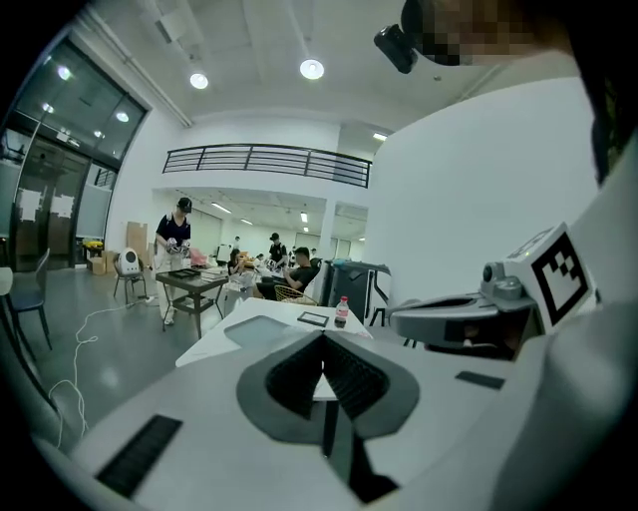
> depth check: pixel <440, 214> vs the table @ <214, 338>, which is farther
Pixel <440, 214> is more distant.
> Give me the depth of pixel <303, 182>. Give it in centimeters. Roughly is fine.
Estimated at 316 cm.
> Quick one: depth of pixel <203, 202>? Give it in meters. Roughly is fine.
Somewhere near 4.61 m.
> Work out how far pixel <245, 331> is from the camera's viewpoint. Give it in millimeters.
The depth is 549 mm.
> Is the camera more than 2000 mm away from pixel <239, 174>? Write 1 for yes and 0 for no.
1
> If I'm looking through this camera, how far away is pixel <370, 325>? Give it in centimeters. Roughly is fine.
Looks like 147 cm.
